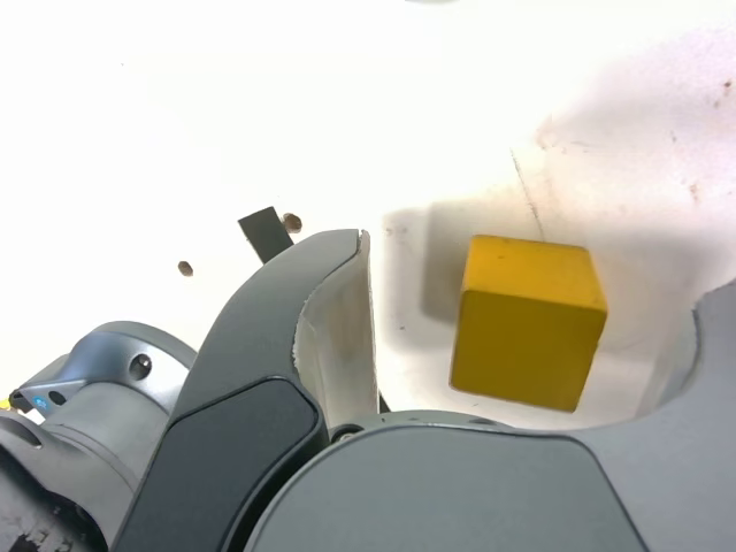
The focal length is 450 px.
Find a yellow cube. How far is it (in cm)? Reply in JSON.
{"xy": [533, 304], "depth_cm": 12.9}
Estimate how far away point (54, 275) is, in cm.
24.0
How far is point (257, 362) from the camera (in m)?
0.08
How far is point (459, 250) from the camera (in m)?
0.17
